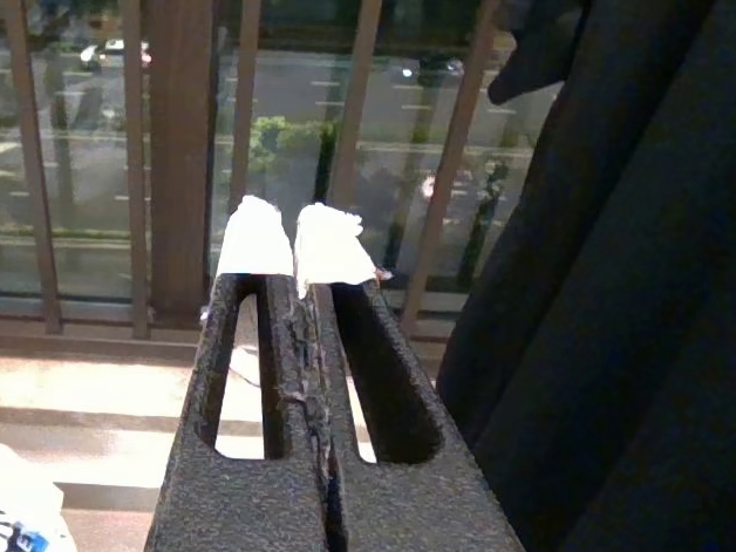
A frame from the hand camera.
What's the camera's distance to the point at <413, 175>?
982 millimeters
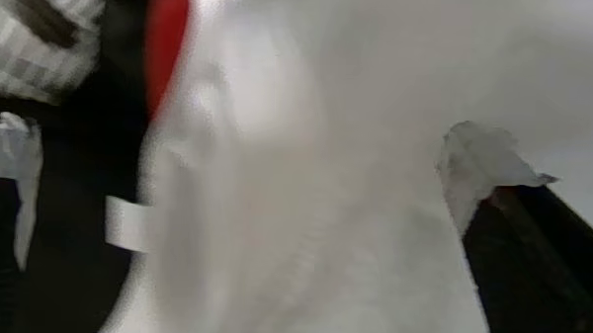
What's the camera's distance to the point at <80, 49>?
254 millimeters
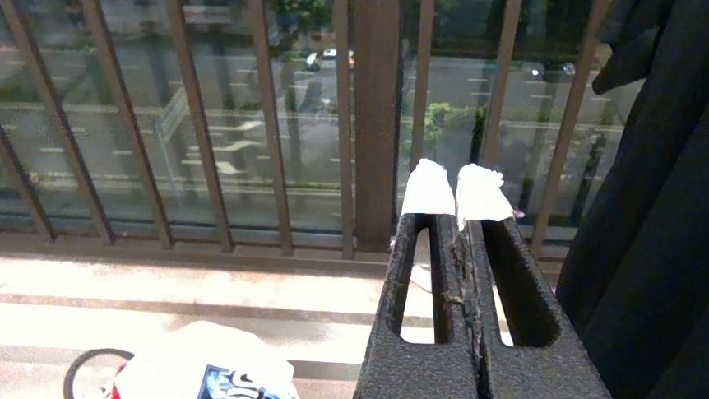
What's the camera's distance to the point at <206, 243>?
1183 millimeters
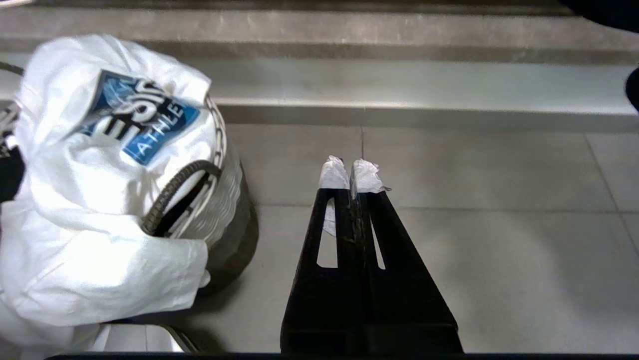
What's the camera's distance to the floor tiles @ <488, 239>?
736 millimeters
